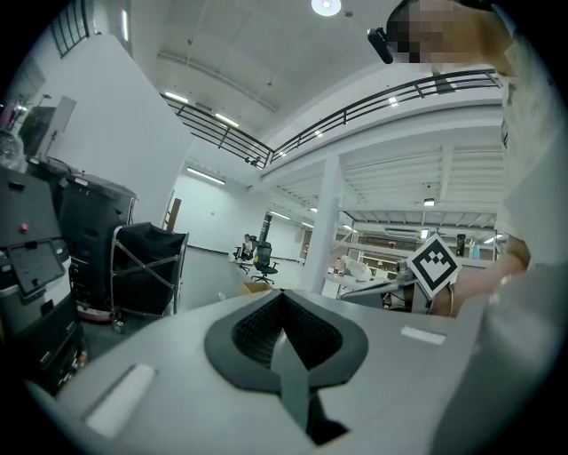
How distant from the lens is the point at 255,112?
460.7 cm

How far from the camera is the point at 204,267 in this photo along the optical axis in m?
2.535

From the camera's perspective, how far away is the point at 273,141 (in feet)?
16.001

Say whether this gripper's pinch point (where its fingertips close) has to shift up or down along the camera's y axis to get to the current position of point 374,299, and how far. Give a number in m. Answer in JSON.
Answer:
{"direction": "down", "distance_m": 0.063}

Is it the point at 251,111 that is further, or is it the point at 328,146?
the point at 251,111

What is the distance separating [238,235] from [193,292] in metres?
3.170

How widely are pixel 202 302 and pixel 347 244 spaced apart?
73.30 inches

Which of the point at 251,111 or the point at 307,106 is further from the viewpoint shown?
the point at 251,111

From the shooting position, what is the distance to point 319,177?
2942 mm

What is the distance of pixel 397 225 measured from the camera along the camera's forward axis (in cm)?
143.5

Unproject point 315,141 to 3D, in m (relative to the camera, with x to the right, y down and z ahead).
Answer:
(0.549, -1.442, 2.054)

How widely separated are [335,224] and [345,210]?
0.216 metres

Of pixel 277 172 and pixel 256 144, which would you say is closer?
pixel 277 172

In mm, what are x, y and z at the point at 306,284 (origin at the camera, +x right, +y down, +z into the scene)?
(280, 721, 1539)

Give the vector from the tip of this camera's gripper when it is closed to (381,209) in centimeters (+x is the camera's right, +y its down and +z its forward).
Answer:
(101.3, -22.4, 110.9)

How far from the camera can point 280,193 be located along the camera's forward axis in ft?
13.632

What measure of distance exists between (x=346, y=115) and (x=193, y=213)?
4.654 m

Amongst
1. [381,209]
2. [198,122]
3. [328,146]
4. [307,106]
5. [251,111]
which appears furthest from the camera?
[251,111]

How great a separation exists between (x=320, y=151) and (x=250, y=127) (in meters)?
5.235

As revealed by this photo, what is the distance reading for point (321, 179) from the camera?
301.0 centimetres

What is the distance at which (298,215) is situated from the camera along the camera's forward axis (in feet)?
17.782

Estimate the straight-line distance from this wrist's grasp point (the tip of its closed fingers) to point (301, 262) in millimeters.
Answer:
5728

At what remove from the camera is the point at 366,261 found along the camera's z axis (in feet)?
16.787

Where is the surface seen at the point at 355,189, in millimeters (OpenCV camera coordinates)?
(1747, -873, 2976)

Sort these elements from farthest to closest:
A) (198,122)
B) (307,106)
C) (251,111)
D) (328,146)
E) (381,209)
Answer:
(251,111) → (307,106) → (198,122) → (328,146) → (381,209)

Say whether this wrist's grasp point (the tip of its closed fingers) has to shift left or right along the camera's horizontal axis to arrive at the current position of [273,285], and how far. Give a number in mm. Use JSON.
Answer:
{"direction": "left", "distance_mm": 264}

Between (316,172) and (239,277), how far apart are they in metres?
2.646
